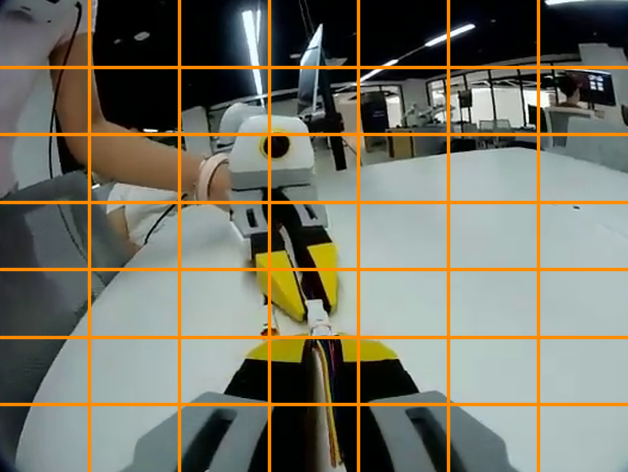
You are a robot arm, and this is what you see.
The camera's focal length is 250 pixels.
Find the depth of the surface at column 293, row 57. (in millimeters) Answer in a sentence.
The surface at column 293, row 57 sits 4207 mm from the camera.

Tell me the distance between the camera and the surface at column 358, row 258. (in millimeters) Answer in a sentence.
The surface at column 358, row 258 is at a depth of 212 mm.

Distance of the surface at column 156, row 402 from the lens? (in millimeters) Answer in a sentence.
Measured from the camera, the surface at column 156, row 402 is 95 mm away.

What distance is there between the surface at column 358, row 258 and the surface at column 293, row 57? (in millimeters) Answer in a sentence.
Between the surface at column 358, row 258 and the surface at column 293, row 57, the distance is 5437 mm.

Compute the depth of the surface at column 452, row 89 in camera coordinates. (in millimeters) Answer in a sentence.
Seen from the camera, the surface at column 452, row 89 lies at a depth of 4840 mm.

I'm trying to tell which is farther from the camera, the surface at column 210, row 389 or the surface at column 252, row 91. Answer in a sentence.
Depth comparison of the surface at column 210, row 389 and the surface at column 252, row 91: the farther is the surface at column 252, row 91.

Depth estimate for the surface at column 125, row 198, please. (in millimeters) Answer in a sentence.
The camera's distance to the surface at column 125, row 198 comes out to 735 mm.

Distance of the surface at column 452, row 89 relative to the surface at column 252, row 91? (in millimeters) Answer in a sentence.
In the real scene, the surface at column 252, row 91 and the surface at column 452, row 89 are separated by 5011 mm, point to point.

